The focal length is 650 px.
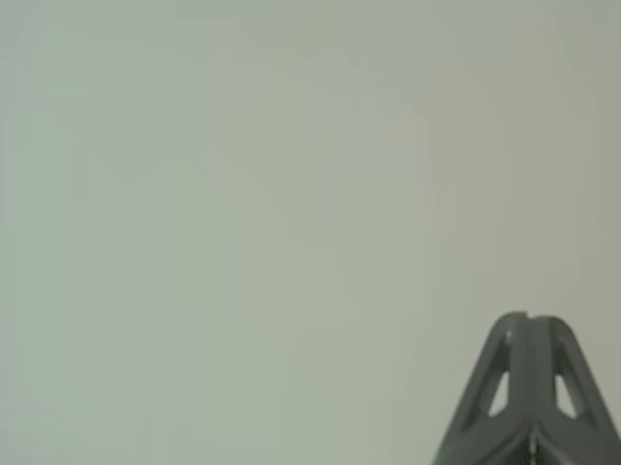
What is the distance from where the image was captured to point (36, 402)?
2.586ft

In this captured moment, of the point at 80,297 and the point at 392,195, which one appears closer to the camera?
the point at 392,195

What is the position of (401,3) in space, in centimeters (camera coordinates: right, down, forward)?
(7.9, -19.9, 57.8)

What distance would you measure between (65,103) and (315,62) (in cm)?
21.5

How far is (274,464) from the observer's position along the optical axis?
81.2 centimetres

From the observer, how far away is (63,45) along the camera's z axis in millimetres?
624

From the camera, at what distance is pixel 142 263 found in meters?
0.71

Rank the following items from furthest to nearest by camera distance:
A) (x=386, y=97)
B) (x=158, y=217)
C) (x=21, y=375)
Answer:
(x=21, y=375), (x=158, y=217), (x=386, y=97)

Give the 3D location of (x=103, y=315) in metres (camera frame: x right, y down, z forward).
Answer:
(-0.201, 0.087, 0.735)

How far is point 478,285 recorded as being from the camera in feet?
2.24

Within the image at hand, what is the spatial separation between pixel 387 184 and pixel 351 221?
0.175ft

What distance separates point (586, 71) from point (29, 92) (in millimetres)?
487

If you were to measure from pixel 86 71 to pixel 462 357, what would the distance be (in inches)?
17.98

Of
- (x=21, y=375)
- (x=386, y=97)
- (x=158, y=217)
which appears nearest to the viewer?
(x=386, y=97)

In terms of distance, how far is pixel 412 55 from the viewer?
594 millimetres

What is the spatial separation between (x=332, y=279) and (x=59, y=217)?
0.833 feet

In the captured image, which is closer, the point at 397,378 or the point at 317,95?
the point at 317,95

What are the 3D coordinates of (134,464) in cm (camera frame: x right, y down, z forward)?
(-19.8, 27.2, 82.2)

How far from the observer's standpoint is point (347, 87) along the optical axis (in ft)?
2.01

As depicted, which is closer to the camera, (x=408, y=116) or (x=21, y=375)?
(x=408, y=116)

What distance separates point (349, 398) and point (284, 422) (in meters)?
0.08

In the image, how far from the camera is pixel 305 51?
604mm

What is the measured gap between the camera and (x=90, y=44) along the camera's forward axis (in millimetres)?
622
